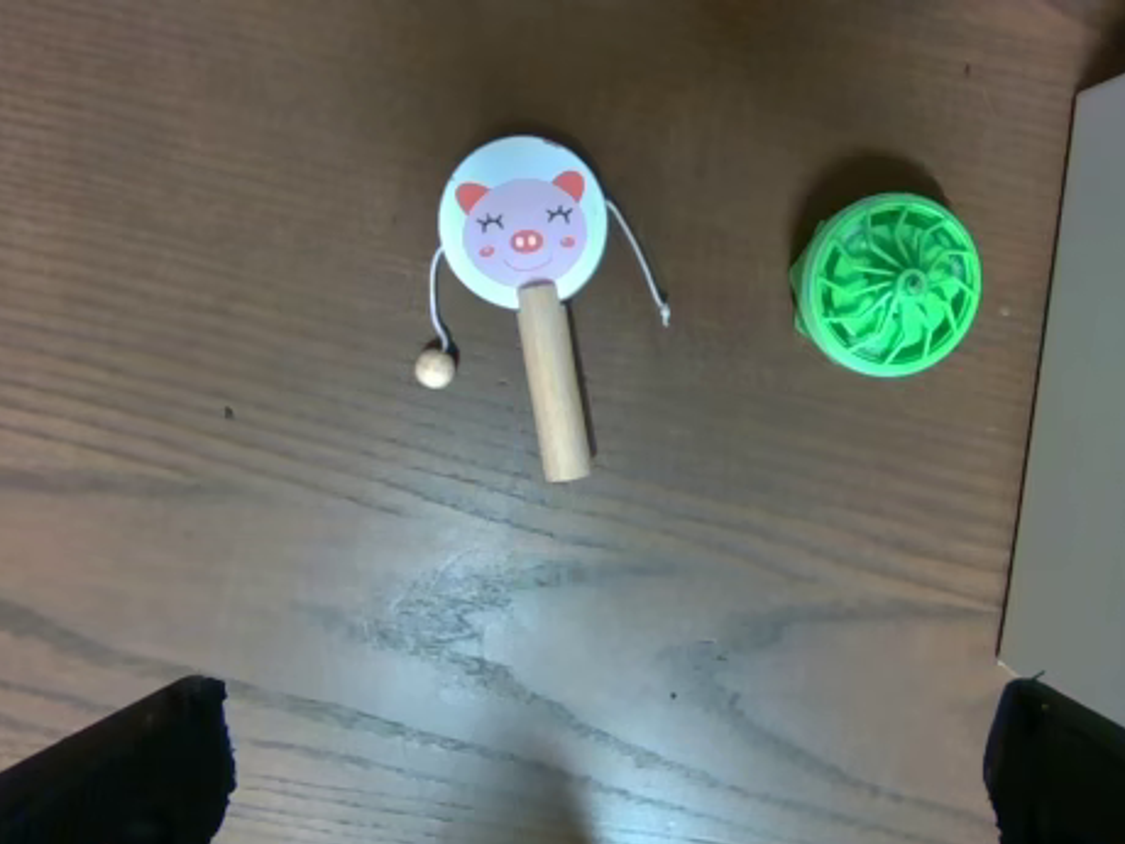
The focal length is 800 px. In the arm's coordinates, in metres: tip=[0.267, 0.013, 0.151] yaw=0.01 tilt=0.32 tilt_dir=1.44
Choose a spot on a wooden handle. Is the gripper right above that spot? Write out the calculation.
Wooden handle: at (546, 326)
Going straight down, the gripper lands at: (572, 486)
Gap right in the image ~ -0.008 m
Gap up in the image ~ 0.047 m
Image right, in the arm's axes = (cos(yaw), sin(yaw)) = (cos(0.01), sin(0.01)) = (1.000, 0.010)
Image up, in the arm's axes = (-sin(yaw), cos(yaw)) = (-0.010, 1.000)
Move = gap right * image right + gap up * image up = -0.008 * (1.000, 0.010) + 0.047 * (-0.010, 1.000) = (-0.008, 0.047) m
New position = tip + move = (0.267, 0.013) + (-0.008, 0.047) = (0.259, 0.060) m
Distance to move = sqrt((-0.008)**2 + 0.047**2) = 0.048 m
Lined up (within 0.02 m)? 0.048 >= 0.02, so no
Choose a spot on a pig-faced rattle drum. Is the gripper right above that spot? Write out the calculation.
Pig-faced rattle drum: at (524, 206)
Going straight down, the gripper lands at: (572, 486)
Gap right in the image ~ -0.014 m
Gap up in the image ~ 0.082 m
Image right, in the arm's axes = (cos(yaw), sin(yaw)) = (cos(0.01), sin(0.01)) = (1.000, 0.010)
Image up, in the arm's axes = (-sin(yaw), cos(yaw)) = (-0.010, 1.000)
Move = gap right * image right + gap up * image up = -0.014 * (1.000, 0.010) + 0.082 * (-0.010, 1.000) = (-0.015, 0.082) m
New position = tip + move = (0.267, 0.013) + (-0.015, 0.082) = (0.252, 0.095) m
Distance to move = sqrt((-0.015)**2 + 0.082**2) = 0.083 m
Lined up (within 0.02 m)? 0.083 >= 0.02, so no
